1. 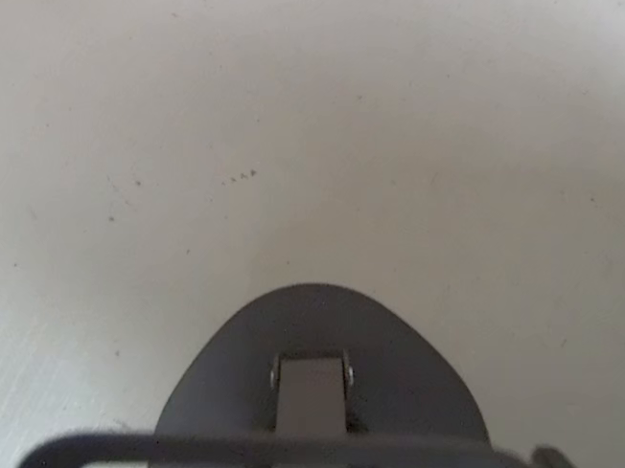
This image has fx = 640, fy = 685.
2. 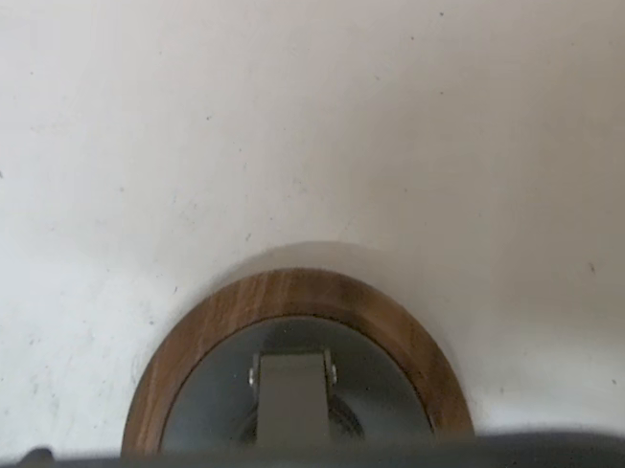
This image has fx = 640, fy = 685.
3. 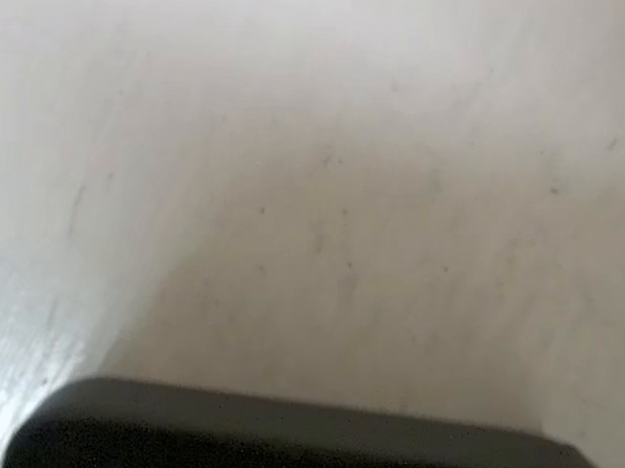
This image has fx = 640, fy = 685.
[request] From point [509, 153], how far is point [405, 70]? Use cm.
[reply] Around 2.0 cm
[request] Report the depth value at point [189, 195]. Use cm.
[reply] Around 10.0 cm
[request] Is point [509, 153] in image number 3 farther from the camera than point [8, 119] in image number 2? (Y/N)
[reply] N
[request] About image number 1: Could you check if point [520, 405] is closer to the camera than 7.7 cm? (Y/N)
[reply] N
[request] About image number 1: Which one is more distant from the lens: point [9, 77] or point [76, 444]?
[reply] Point [9, 77]
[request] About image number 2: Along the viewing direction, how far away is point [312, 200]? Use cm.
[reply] Around 19.8 cm
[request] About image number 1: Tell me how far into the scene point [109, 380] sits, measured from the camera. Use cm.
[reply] Around 17.7 cm
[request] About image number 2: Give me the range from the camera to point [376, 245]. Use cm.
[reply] Around 19.8 cm
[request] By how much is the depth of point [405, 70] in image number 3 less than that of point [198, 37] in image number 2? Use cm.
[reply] 10.3 cm
